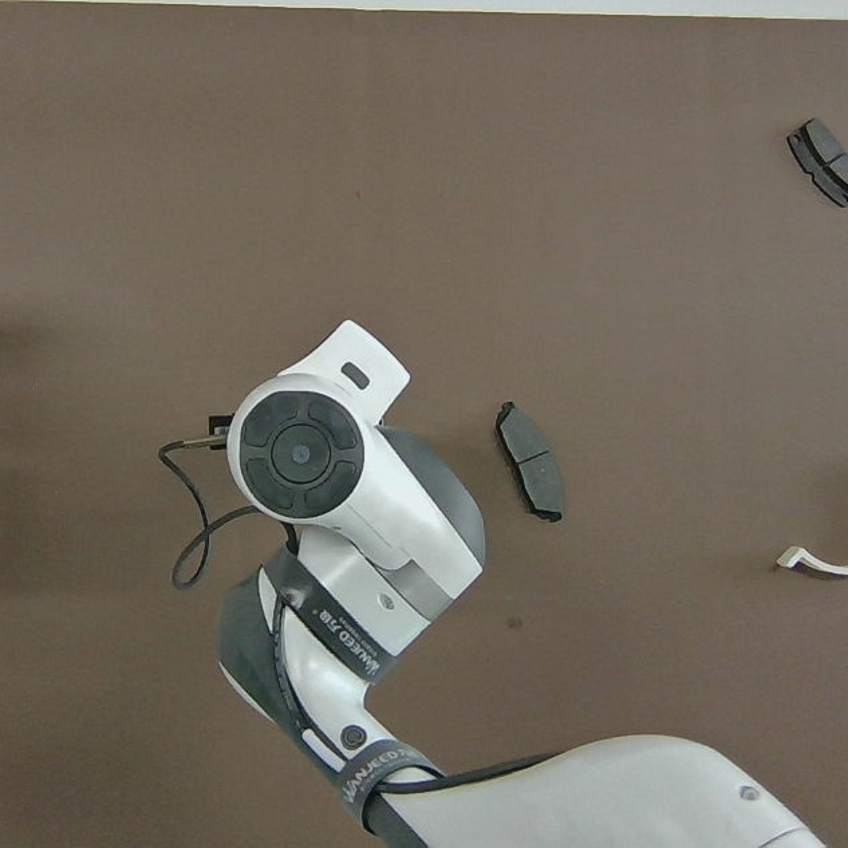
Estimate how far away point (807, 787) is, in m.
0.83
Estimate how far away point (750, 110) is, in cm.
92.3
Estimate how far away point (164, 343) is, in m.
0.88
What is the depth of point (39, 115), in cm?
90.9
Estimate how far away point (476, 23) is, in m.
0.93
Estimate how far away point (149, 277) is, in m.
0.89
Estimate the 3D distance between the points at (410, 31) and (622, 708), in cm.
68.6
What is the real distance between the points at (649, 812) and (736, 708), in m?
0.52
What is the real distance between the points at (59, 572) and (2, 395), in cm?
17.4
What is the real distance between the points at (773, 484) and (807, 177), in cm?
30.2
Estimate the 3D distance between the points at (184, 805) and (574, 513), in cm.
44.3
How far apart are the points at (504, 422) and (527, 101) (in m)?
0.33
